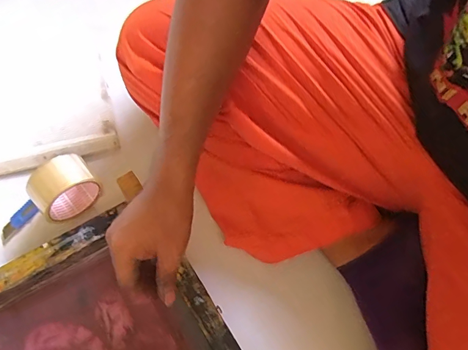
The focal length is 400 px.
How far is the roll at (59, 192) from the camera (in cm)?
55.3
